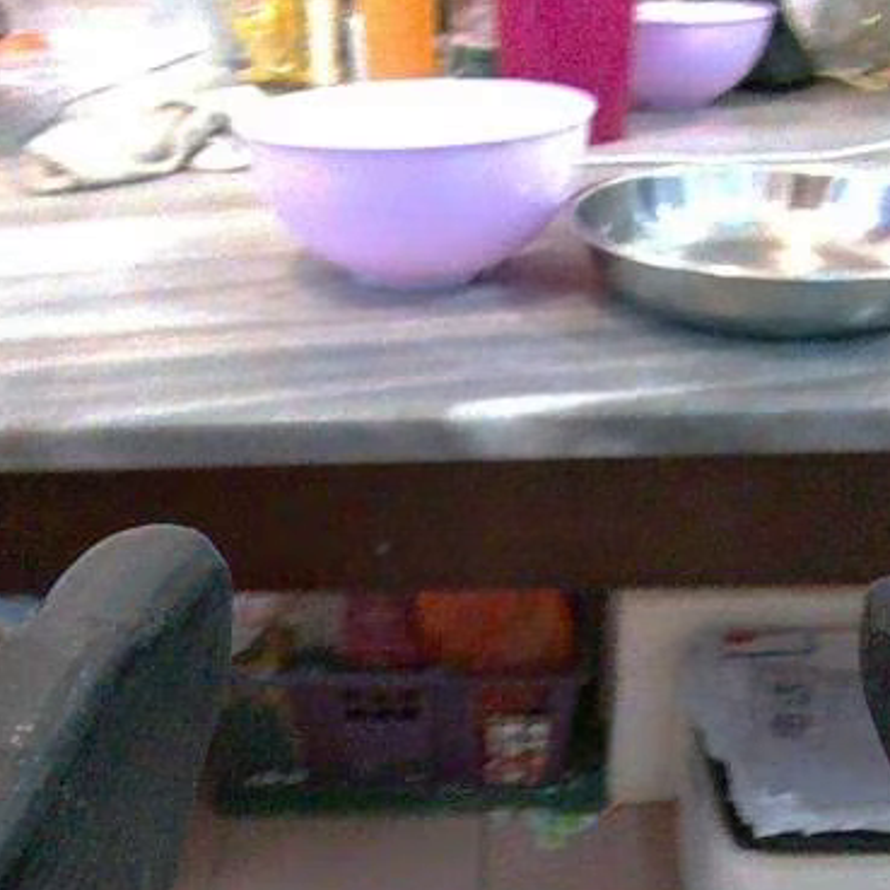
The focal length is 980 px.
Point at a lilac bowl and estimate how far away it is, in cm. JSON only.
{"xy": [411, 182], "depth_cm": 34.3}
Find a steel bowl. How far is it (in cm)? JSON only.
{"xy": [719, 247], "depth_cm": 40.6}
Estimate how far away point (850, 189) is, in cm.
40.6
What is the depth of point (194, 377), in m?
0.339
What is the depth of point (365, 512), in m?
0.327
